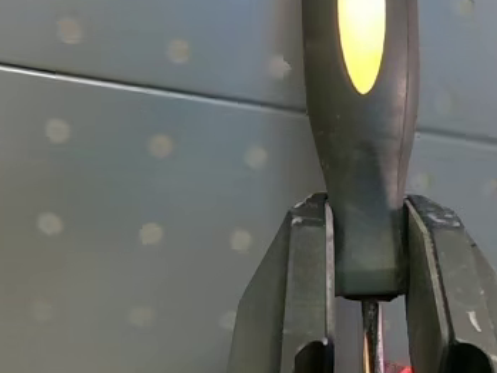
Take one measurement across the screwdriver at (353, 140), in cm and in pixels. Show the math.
True size ≈ 2.0 cm
Edge pixels: (315, 142), (413, 138)
Apparent size = √((413 − 315)² + (142 − 138)²) = 98 px
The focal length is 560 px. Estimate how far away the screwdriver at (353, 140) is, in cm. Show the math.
Depth = focal length × true size ÷ apparent size = 560 × 2.0 ÷ 98 = 11.4 cm
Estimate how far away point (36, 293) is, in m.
0.146
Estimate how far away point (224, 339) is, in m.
0.165
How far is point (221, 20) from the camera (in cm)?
13.8
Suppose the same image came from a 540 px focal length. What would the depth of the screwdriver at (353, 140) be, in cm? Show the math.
Depth = focal length × true size ÷ apparent size = 540 × 2.0 ÷ 98 = 11.0 cm
